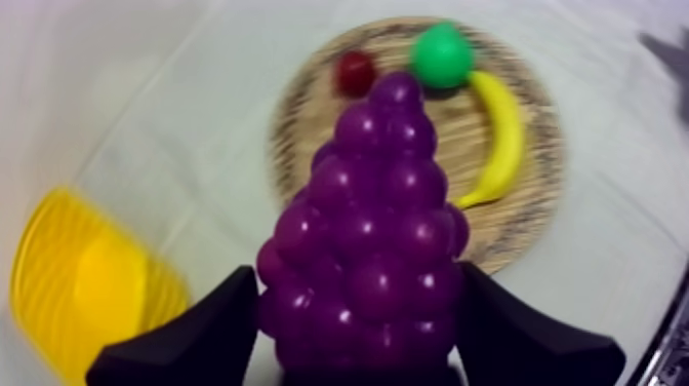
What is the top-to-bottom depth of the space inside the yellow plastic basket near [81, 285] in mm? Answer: 107
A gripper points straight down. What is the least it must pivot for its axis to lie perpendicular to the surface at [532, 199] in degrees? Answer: 5
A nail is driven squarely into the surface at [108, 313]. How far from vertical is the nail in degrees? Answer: 2
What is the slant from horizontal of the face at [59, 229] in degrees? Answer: 83
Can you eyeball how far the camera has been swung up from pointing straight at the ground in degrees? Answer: 20
